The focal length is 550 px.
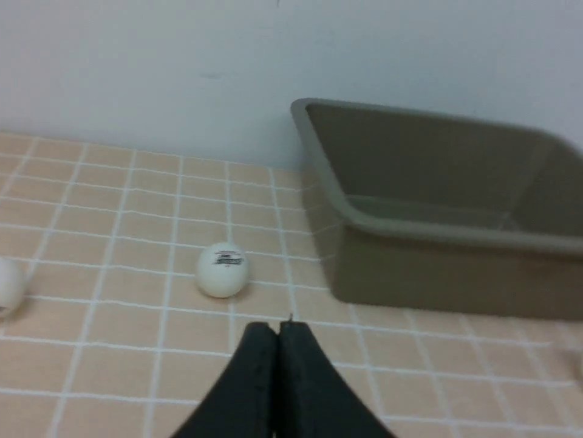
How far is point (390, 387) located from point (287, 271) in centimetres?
12.6

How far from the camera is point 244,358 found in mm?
96

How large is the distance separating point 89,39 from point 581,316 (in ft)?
1.647

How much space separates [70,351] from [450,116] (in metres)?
0.419

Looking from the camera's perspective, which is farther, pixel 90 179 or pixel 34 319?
pixel 90 179

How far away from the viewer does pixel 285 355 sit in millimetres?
97

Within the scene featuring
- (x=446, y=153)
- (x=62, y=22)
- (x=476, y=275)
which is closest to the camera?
(x=476, y=275)

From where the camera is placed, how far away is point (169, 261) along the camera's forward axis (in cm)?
42.4

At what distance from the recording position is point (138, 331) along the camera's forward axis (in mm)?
352

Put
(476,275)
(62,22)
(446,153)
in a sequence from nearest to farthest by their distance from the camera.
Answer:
1. (476,275)
2. (62,22)
3. (446,153)

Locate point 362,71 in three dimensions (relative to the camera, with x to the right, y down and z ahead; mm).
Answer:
(71, -148, 557)

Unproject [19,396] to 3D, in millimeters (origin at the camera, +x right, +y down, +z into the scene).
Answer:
(-146, 96, 289)

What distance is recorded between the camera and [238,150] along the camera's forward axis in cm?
59.8

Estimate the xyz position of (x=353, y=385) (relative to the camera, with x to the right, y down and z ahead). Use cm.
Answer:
(4.1, 10.9, 36.1)

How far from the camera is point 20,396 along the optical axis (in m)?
0.289

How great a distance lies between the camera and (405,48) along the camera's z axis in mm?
547

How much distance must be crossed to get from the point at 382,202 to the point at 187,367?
31.2cm

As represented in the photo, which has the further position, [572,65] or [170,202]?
[572,65]

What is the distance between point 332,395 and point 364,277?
332 mm

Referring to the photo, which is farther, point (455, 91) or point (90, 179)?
point (455, 91)

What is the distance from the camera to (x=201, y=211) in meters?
0.497

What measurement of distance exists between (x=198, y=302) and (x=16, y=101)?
1.006ft

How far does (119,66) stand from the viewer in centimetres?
52.8
